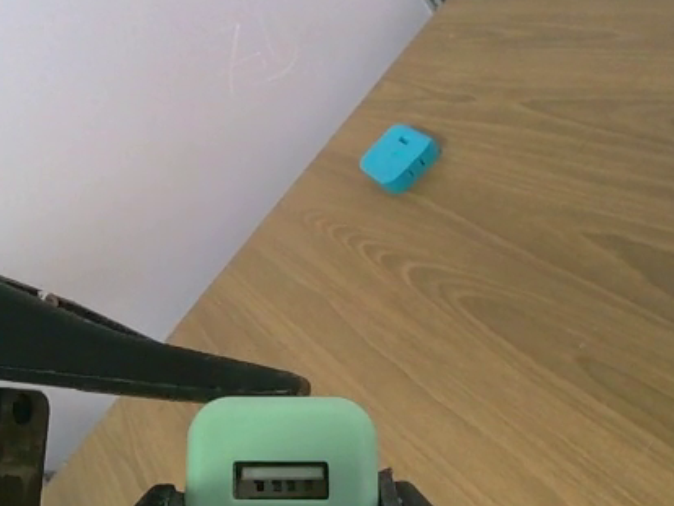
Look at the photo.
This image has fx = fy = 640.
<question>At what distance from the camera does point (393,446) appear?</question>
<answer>Approx. 15.8 inches</answer>
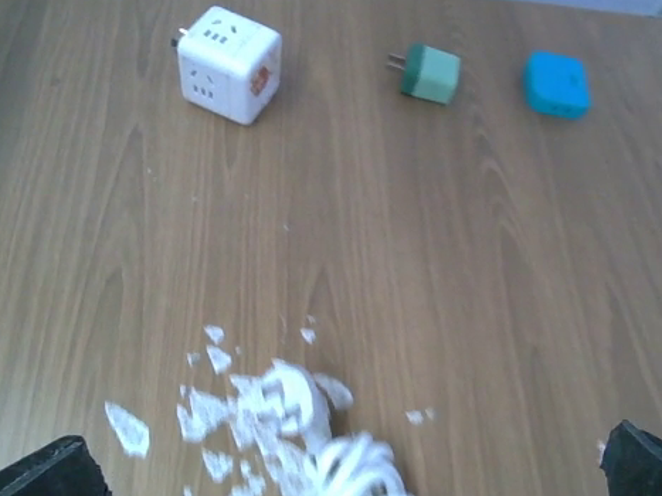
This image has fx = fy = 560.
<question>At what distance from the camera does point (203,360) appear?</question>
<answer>Approx. 13.3 inches</answer>
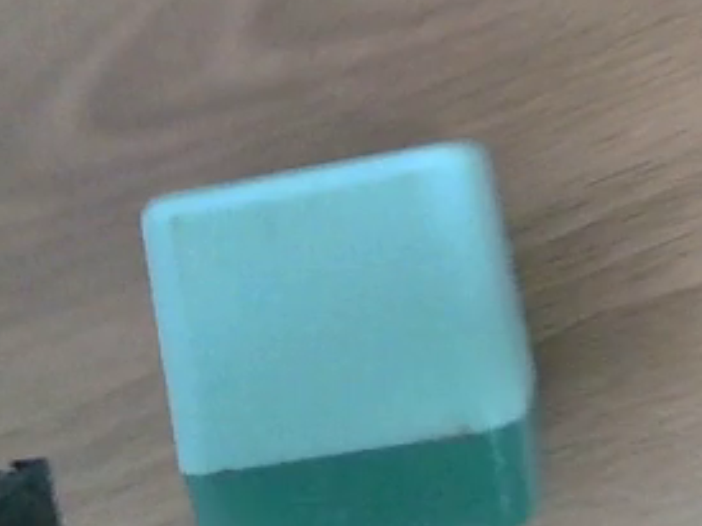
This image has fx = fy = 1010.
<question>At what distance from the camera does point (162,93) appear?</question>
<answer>Approx. 5.6 inches</answer>
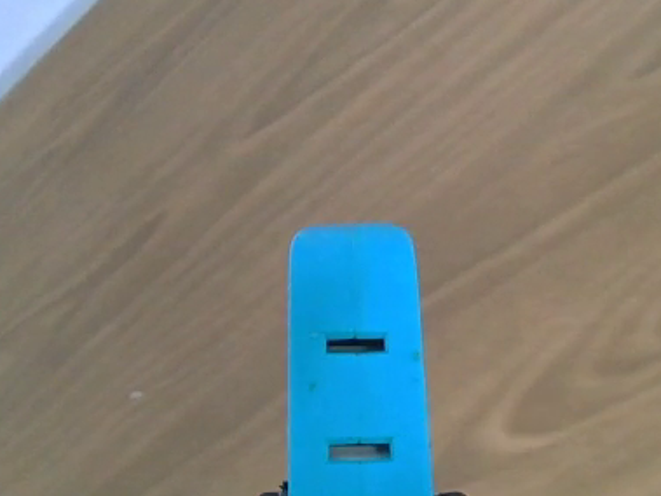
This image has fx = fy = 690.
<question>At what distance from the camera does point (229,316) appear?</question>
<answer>Approx. 11.2 inches</answer>
